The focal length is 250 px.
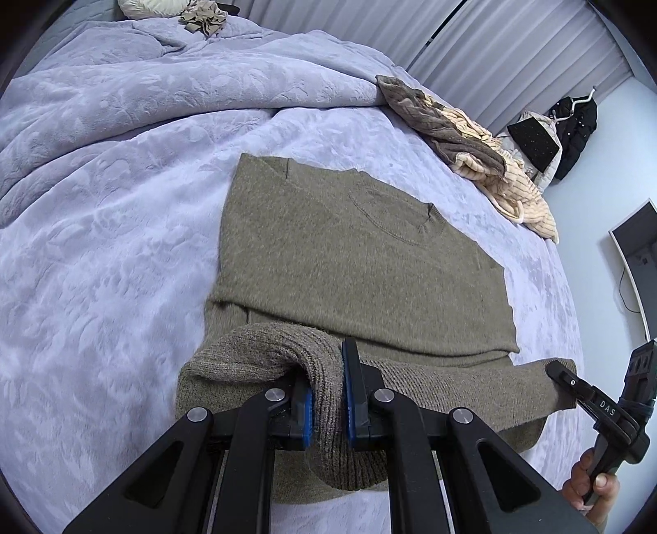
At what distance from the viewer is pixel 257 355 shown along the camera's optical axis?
0.368 feet

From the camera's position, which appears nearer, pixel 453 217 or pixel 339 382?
pixel 339 382

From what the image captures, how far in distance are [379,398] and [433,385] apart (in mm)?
75

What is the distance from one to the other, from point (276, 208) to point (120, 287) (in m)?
0.167

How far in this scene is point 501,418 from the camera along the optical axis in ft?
0.435

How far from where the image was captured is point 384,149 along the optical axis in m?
0.404

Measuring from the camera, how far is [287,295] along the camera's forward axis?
0.204m

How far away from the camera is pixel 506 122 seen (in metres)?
1.286

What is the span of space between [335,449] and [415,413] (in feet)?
0.106

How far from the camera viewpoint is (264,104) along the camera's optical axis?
1.053ft

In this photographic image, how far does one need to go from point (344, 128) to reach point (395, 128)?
217 millimetres

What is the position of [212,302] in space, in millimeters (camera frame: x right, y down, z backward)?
(-93, 17, -185)

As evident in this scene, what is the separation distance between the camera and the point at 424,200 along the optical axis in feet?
1.256

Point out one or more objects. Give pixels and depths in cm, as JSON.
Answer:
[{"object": "olive sweater", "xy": [361, 263], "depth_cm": 26.3}, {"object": "lavender plush bedspread", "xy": [123, 230], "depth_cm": 17.0}]

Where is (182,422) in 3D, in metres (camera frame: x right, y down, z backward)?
(-0.047, 0.045, -0.060)

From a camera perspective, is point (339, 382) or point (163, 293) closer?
point (339, 382)

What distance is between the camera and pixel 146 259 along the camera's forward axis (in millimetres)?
173

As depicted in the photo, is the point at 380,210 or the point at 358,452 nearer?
the point at 358,452
